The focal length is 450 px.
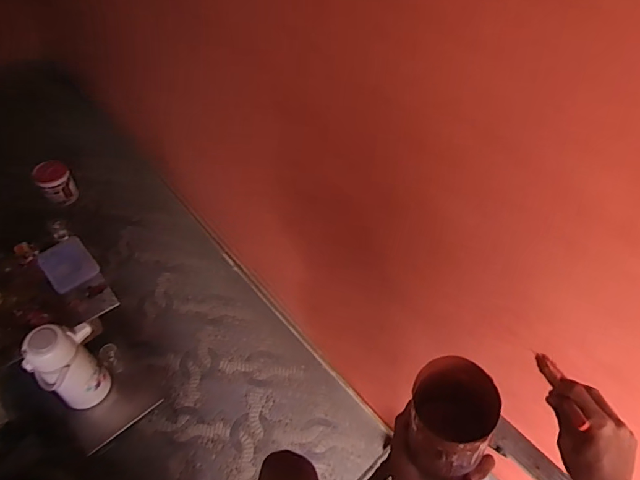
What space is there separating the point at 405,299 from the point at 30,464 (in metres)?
1.491

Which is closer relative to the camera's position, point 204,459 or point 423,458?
point 423,458

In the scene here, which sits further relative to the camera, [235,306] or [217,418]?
[235,306]

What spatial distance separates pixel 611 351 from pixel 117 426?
1622 millimetres

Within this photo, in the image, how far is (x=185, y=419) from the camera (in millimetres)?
1841

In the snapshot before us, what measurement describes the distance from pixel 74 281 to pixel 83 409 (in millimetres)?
469

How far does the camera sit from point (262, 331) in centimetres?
212.0

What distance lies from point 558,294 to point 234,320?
1519 millimetres

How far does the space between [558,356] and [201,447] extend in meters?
1.403

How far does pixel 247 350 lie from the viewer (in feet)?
6.757

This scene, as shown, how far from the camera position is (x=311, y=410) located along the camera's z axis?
1907mm

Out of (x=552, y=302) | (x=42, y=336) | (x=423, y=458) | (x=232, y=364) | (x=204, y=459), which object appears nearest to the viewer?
(x=423, y=458)

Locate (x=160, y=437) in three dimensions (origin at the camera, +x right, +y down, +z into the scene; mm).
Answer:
(-626, 777, 1781)

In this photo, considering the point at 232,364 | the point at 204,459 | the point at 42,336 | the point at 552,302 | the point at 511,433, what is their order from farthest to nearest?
the point at 232,364 > the point at 204,459 > the point at 42,336 > the point at 552,302 > the point at 511,433

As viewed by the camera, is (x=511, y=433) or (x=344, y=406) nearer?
(x=511, y=433)

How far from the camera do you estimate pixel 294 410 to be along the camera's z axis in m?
1.904

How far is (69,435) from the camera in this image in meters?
1.595

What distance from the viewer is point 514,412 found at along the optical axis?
1.045m

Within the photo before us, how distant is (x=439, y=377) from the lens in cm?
46.2

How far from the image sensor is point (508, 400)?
3.457 ft

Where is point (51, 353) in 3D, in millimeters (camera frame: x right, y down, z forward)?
(-780, 330, 1321)

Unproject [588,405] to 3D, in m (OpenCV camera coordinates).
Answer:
(0.311, 0.192, 0.521)

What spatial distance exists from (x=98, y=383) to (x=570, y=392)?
1503 millimetres
